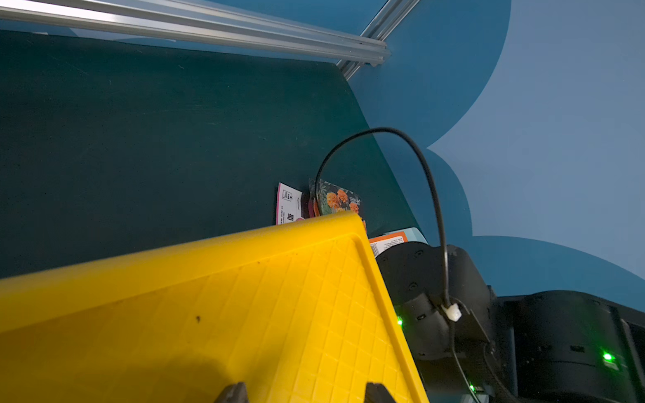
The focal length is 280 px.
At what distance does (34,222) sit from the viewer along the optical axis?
22.1 centimetres

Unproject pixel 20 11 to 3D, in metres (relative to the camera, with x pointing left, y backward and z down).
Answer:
(0.259, -0.235, -0.152)

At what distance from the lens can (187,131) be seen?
0.342 meters

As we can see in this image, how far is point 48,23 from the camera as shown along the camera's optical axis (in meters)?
0.253

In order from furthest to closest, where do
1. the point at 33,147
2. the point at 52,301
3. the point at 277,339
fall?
1. the point at 33,147
2. the point at 277,339
3. the point at 52,301

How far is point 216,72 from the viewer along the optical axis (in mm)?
406

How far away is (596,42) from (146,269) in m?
0.639

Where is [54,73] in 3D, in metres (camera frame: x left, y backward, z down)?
(0.270, -0.273, -0.121)

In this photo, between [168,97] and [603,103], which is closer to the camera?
[168,97]

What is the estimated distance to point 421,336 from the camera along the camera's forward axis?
0.173m

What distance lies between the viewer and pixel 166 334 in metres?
0.084

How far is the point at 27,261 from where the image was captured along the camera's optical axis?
209mm

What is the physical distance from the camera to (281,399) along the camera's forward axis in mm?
99

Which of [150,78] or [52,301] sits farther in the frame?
[150,78]

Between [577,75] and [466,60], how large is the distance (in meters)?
0.165

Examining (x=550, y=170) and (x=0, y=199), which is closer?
(x=0, y=199)

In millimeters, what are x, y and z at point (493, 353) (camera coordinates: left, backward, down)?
(-108, -175, 91)

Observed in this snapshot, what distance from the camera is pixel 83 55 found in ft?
0.976

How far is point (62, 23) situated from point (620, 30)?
692 mm

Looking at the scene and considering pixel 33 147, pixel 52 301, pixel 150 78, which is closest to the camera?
pixel 52 301

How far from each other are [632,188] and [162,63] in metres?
0.709

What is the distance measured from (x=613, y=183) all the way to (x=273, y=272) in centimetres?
60.6

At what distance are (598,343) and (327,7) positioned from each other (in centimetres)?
53.5
